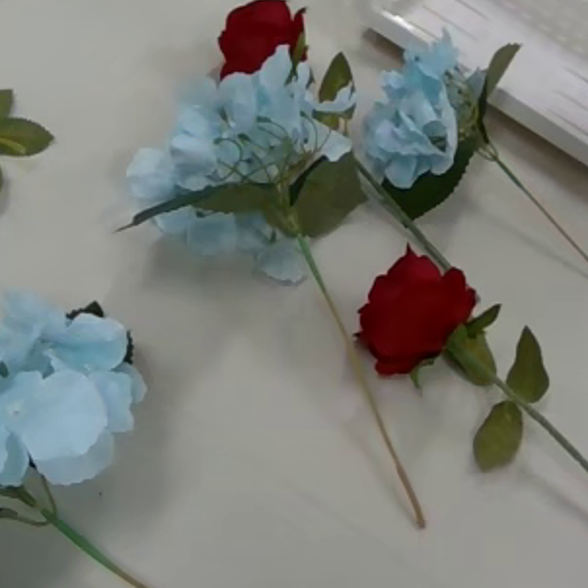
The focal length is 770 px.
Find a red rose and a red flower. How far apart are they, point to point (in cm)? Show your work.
Red rose: pixel (413, 312), depth ≈ 49.6 cm
Red flower: pixel (250, 36), depth ≈ 62.5 cm
Offset across the image ≈ 24.0 cm
Depth offset = 62.5 - 49.6 = 12.9 cm
Distance = √(offset across the image² + depth offset²) = √(24.0² + 12.9²) = 27.2 cm
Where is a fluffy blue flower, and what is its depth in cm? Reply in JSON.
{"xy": [267, 127], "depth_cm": 49.5}
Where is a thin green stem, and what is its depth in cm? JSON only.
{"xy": [357, 368], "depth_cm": 52.2}
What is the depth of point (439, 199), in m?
0.64
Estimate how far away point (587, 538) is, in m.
0.50
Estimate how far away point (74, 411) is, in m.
0.33
